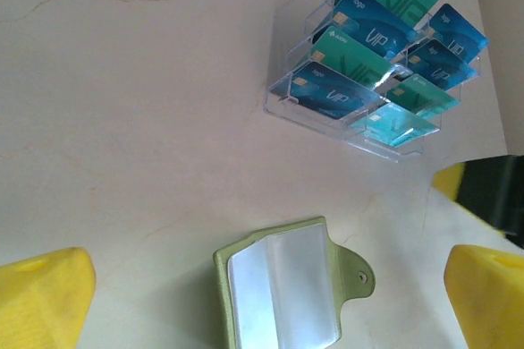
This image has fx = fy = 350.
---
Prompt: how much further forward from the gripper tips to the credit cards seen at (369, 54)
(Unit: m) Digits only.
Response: 0.216

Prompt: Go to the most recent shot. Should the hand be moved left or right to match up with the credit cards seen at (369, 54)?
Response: right

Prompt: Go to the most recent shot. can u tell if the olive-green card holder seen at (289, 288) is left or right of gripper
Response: right

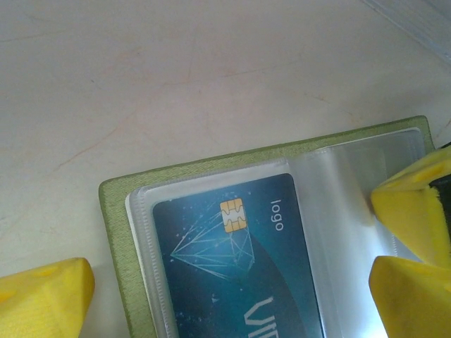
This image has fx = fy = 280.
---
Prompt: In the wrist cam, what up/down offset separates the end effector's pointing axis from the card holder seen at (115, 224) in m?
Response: 0.014 up

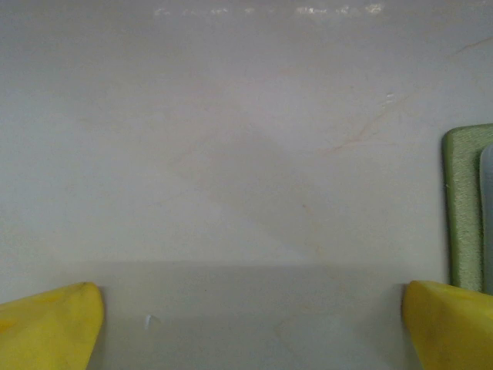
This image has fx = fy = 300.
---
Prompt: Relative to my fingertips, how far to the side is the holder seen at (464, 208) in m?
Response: 0.064 to the right

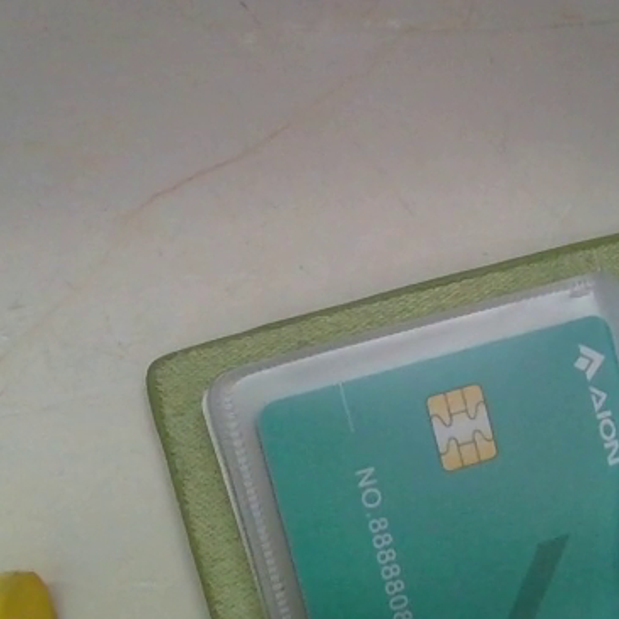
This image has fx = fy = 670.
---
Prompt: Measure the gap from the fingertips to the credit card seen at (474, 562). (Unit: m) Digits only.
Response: 0.014

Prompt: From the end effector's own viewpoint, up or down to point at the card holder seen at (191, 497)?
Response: up

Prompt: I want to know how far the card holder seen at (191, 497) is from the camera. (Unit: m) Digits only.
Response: 0.098

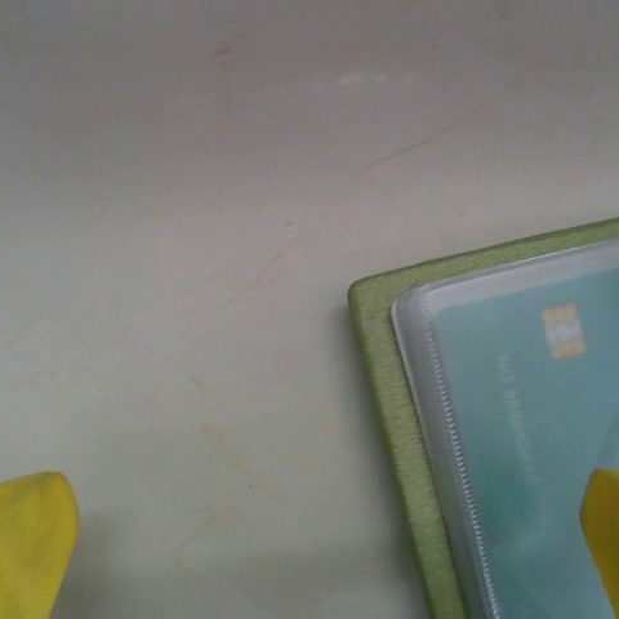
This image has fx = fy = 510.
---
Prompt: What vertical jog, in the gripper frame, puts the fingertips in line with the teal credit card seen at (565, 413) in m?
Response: 0.004 up

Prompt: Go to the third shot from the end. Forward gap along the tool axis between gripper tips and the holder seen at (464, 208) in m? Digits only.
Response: 0.009

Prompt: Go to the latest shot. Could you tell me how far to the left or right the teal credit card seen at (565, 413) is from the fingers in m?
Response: 0.052 to the right

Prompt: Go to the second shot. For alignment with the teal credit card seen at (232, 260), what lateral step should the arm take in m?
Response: 0.001 to the right

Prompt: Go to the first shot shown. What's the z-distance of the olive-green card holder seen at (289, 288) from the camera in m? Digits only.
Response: 0.275

